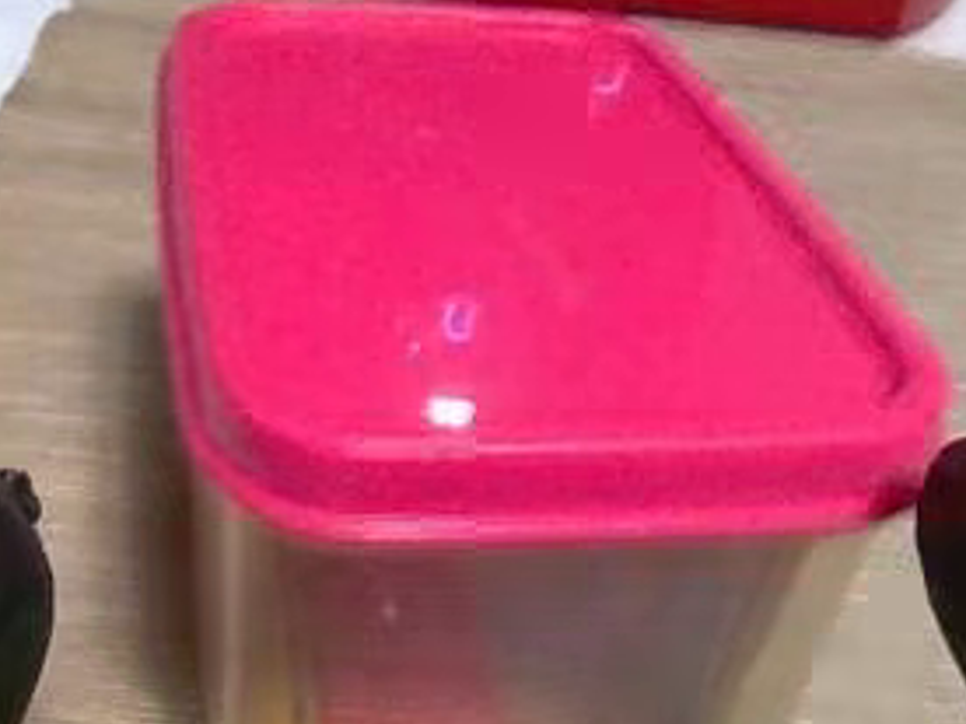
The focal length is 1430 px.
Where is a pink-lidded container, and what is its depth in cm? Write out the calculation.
Position in the image: (554, 407)
Opposite edges: (196, 480), (943, 414)
Apparent size = √((943 - 196)² + (480 - 414)²) = 750 px
Physical size ≈ 6.2 cm
Depth = focal length × physical size / apparent size = 1430 × 6.2 / 750 = 11.8 cm
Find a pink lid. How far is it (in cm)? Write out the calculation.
Position in the image: (498, 292)
Opposite edges: (166, 271), (866, 271)
Apparent size = 866 - 166 = 700 px
Physical size ≈ 6.7 cm
Depth = focal length × physical size / apparent size = 1430 × 6.7 / 700 = 13.7 cm
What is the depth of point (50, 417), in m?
0.220
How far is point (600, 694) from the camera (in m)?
0.131
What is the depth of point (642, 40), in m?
0.187
